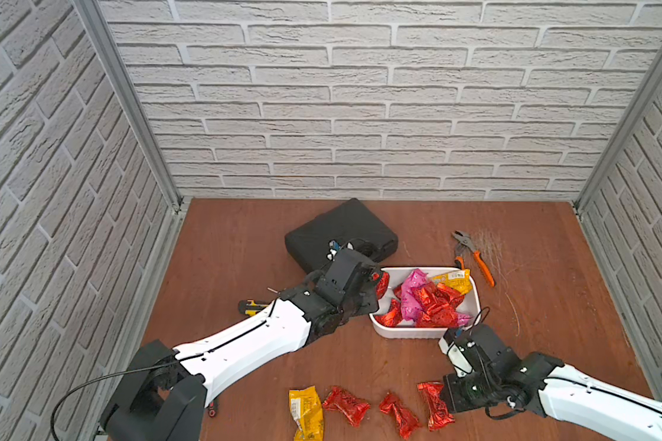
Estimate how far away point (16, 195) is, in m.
0.68
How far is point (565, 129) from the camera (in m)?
1.09
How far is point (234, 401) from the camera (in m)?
0.88
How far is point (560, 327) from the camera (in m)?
0.99
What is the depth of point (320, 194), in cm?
125.1
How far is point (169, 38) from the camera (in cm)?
90.8
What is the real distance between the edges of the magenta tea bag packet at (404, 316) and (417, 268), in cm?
11.4
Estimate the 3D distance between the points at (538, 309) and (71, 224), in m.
1.02
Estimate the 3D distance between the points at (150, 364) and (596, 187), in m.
1.18
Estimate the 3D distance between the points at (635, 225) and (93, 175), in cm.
123.8
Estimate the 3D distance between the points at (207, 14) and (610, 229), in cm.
111.3
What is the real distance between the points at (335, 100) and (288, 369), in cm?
63.2
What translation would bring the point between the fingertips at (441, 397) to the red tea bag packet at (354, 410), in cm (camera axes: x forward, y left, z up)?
-2.3, 17.3, -1.7
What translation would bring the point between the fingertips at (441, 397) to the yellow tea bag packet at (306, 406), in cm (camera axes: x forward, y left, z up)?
-3.8, 26.3, -0.4
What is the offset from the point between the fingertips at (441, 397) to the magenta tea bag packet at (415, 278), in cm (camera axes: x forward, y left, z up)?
13.1, 3.4, 22.5
